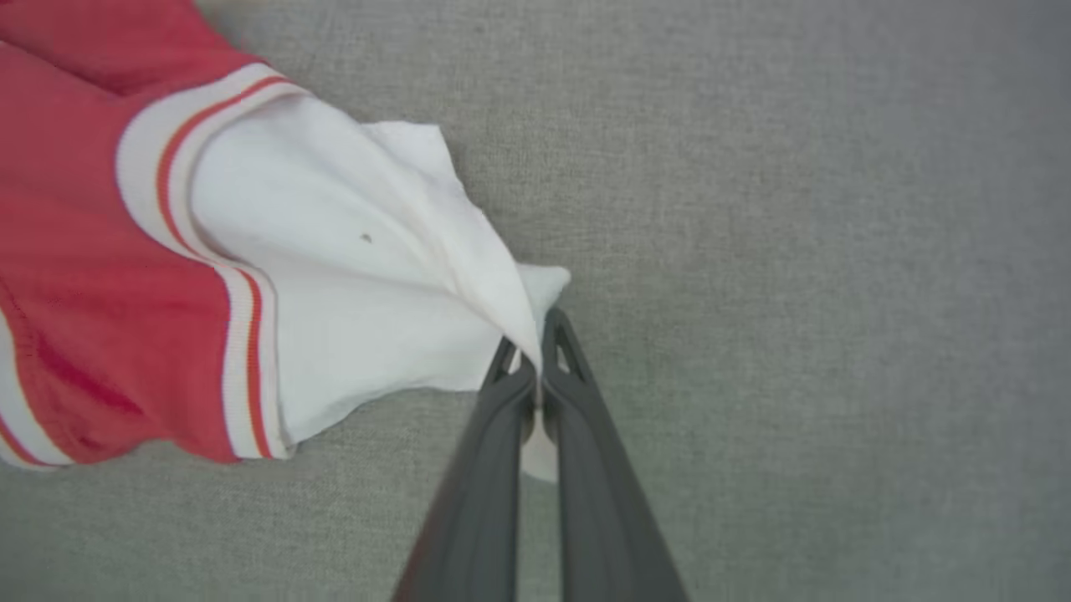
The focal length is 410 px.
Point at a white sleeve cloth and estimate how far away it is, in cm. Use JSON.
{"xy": [332, 203], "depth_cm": 11.7}
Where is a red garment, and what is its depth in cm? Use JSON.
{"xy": [139, 345], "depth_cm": 12.7}
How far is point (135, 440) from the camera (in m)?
0.132
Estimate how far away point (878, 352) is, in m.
0.139
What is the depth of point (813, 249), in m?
0.143
